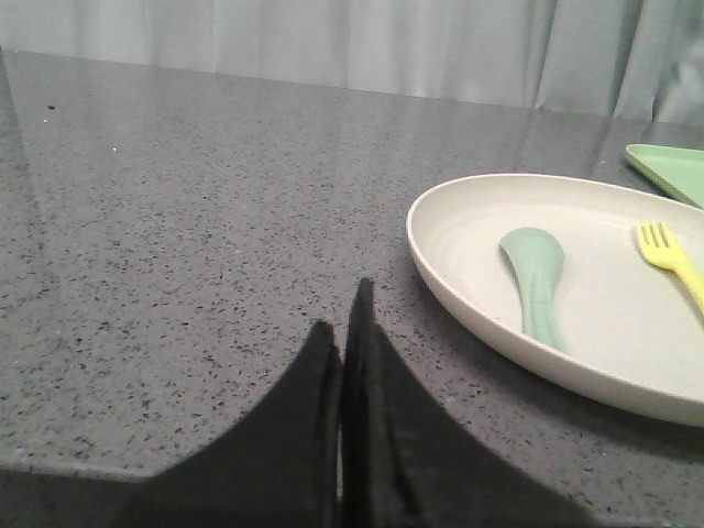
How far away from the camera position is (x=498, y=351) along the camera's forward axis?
0.782ft

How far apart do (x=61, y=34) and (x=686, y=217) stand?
76.2cm

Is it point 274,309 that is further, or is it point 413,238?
point 413,238

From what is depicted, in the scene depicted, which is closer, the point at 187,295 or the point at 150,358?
the point at 150,358

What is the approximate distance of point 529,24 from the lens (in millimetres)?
703

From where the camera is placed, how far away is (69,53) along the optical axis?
0.741 metres

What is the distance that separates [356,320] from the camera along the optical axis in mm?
119

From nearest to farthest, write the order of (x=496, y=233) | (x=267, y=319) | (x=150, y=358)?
(x=150, y=358)
(x=267, y=319)
(x=496, y=233)

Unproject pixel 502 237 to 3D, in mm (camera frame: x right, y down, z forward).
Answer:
(97, -2, 350)

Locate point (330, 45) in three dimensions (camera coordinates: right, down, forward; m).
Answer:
(-0.030, -0.261, 0.729)

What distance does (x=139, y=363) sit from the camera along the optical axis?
21.9 centimetres

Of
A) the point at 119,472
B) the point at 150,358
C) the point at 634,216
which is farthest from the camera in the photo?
the point at 634,216

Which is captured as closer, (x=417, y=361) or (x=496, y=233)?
(x=417, y=361)

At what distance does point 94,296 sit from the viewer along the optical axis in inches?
10.09

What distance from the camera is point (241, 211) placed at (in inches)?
14.02

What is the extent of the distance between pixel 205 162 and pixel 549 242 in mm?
266

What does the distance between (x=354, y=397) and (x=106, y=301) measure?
0.613 feet

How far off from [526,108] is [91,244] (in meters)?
0.614

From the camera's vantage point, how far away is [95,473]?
0.571 feet

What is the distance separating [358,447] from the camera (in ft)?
0.297

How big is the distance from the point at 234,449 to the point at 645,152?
0.594m

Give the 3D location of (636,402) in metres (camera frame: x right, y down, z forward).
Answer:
(0.106, 0.061, 0.204)

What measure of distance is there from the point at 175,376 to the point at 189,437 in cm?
3.2
